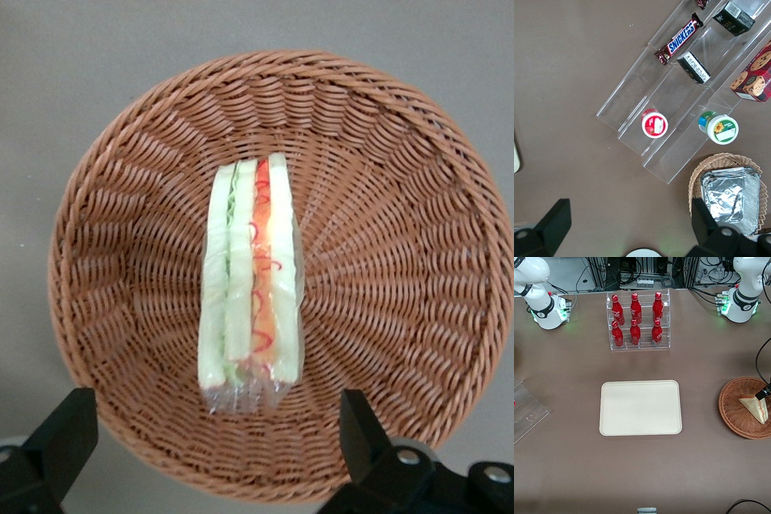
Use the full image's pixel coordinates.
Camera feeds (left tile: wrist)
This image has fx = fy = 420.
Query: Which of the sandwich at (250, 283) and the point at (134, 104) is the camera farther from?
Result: The point at (134, 104).
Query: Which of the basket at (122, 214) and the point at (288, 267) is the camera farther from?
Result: The basket at (122, 214).
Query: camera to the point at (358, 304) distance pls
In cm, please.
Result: 30.2 centimetres.
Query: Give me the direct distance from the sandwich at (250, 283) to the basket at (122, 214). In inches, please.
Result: 4.9 inches.
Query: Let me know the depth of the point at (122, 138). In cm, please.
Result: 24.6 centimetres.
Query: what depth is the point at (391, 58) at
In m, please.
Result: 0.290 metres.
